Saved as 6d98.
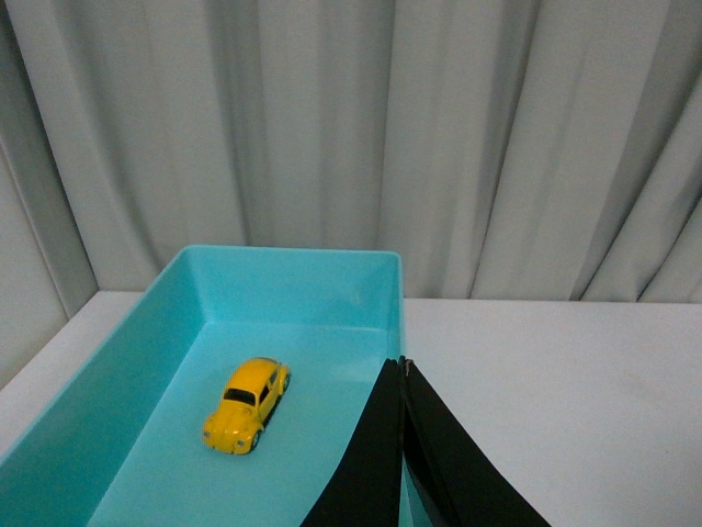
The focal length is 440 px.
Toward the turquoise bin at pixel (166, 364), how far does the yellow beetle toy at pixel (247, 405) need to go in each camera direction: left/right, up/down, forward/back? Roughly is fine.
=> 10 centimetres left, then 2 centimetres up, then 6 centimetres forward
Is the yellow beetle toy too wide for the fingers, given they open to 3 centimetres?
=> Yes
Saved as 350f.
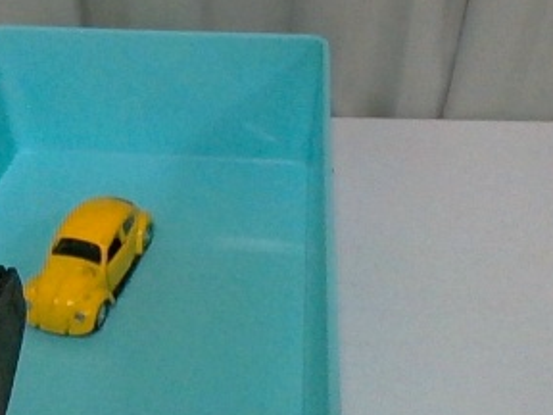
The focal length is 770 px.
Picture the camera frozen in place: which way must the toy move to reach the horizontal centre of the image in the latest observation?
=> Right
